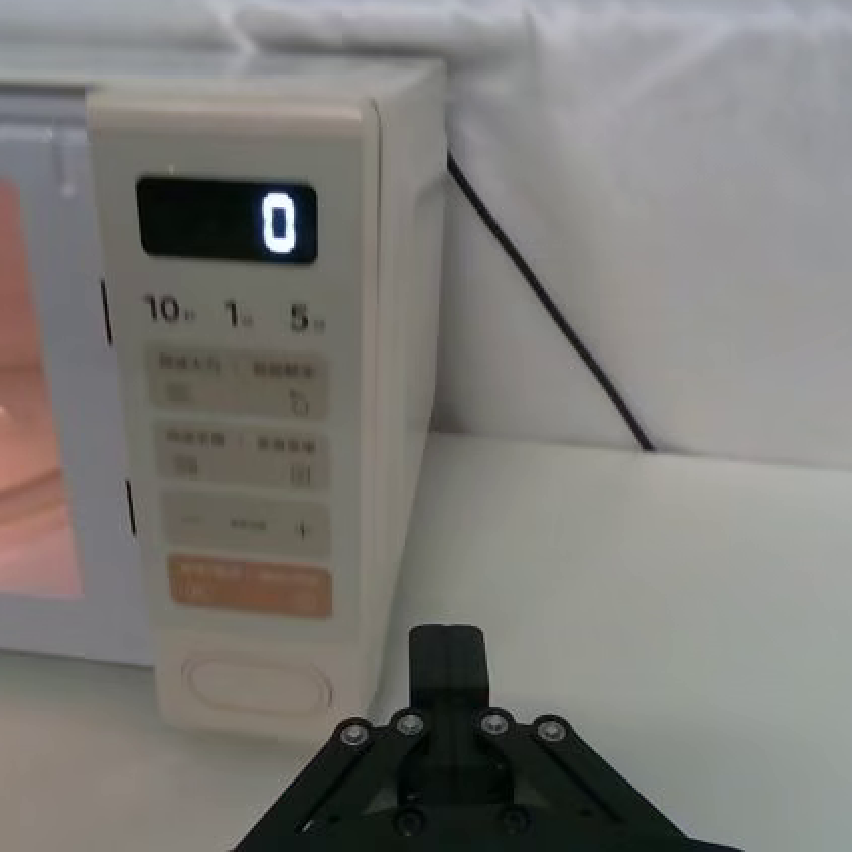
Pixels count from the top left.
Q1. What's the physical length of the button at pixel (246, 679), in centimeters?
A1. 5.8 cm, roughly.

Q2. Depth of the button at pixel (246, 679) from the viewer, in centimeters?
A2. Somewhere near 29.7 cm.

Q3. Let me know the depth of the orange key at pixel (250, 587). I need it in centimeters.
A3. Around 27.9 cm.

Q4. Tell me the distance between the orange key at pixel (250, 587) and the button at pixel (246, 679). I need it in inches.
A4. Straight line: 1.7 in.

